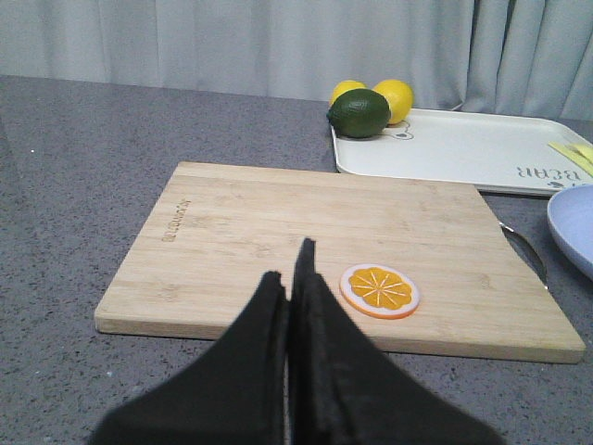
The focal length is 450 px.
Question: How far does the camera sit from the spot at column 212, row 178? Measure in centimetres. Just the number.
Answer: 47

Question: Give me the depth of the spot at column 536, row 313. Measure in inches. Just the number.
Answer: 13

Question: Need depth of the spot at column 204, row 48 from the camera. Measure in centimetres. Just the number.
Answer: 75

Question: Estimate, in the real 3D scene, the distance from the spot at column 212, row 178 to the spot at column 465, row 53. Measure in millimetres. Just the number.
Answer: 500

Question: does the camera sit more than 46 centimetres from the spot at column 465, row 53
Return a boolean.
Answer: true

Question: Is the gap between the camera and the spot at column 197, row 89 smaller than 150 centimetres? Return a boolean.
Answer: true

